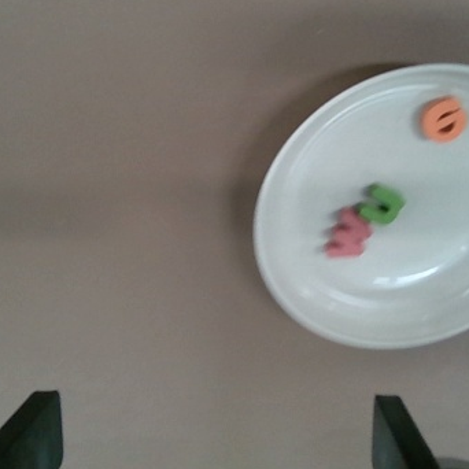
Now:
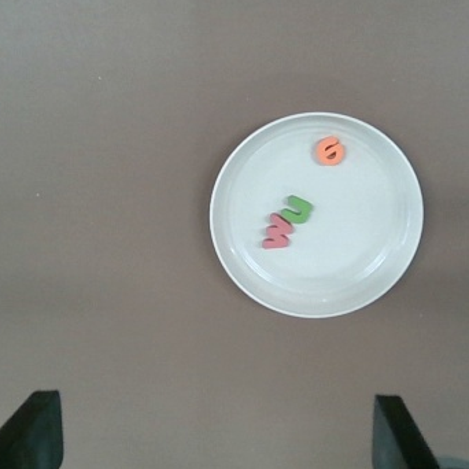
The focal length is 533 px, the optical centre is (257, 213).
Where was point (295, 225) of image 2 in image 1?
[375, 226]
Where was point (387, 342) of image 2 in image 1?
out of view
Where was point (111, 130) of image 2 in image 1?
[85, 82]
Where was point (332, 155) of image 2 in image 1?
[447, 128]
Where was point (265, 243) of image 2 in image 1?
[329, 250]
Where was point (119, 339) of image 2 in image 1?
[112, 372]
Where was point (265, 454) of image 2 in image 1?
out of view
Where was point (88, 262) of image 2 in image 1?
[59, 279]
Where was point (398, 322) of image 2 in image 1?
out of view
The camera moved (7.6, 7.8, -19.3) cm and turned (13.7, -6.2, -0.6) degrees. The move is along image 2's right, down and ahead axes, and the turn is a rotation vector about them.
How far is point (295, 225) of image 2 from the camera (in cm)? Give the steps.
Match in image 1: (375, 226)
Lens distortion: small
Without the rotation = (375, 226) rotated by (-13.7, 6.2, 0.6) degrees = (442, 361)
Disparity in x = 442 - 295 = 147 px
Pixels from centre = 442 - 257 = 185 px
Depth = (focal length * move right - pixels from centre * move ahead) / disparity = (533 * 7.6 - 185 * (-19.3)) / 147 = (4050.8 - (-3570.5)) / 147 = 7621.3 / 147 = 51.8 cm
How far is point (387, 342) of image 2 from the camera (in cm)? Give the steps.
Match in image 1: out of view, so can't triangulate
Estimated depth ≈ 55.0 cm
